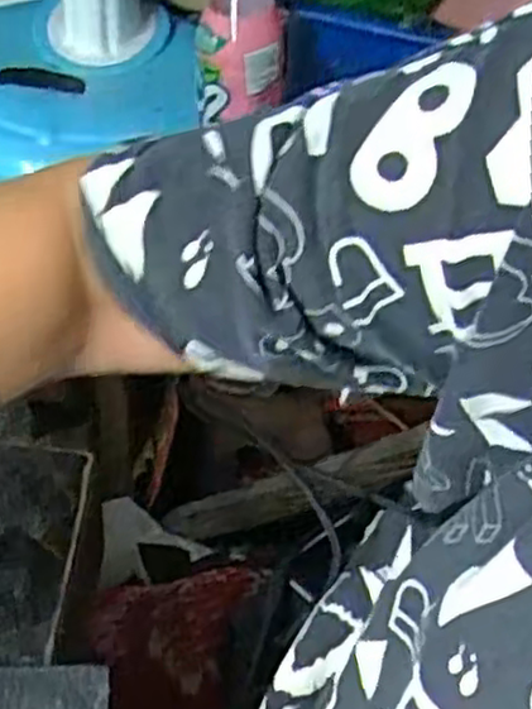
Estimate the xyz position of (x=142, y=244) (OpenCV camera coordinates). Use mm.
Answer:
(-42, -37, 295)

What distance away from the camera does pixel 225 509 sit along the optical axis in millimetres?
1117

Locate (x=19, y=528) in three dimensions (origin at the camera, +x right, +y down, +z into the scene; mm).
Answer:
(-115, 81, 392)

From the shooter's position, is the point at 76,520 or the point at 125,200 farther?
the point at 76,520

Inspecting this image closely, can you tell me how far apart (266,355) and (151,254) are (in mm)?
51

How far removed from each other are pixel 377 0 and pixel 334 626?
1.418 feet

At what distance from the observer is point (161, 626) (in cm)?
57.4

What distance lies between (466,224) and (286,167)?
0.06 metres

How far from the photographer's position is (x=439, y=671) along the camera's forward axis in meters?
0.27

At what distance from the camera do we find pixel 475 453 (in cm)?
32.9

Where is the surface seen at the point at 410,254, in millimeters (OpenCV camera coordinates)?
(42, -28, 260)

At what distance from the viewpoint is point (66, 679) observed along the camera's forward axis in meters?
0.34

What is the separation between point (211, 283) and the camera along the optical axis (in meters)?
0.29

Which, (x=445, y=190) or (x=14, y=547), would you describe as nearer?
(x=445, y=190)

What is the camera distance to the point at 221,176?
28.5cm

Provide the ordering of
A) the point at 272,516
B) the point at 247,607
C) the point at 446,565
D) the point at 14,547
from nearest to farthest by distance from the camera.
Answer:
the point at 446,565 → the point at 14,547 → the point at 247,607 → the point at 272,516

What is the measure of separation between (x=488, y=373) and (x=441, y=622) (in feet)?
0.27

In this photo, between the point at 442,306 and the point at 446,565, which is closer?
the point at 442,306

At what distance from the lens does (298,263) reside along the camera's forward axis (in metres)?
0.27

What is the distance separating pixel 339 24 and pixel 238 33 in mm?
78

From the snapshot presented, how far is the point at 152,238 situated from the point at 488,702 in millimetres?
184

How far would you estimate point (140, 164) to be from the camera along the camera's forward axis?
309mm

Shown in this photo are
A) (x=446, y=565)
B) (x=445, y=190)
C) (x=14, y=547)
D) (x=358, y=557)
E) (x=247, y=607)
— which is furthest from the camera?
(x=247, y=607)
